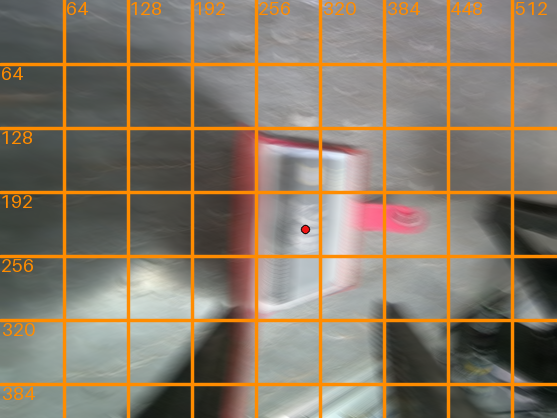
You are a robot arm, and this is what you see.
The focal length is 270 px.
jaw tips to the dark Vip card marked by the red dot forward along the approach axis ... 85 mm
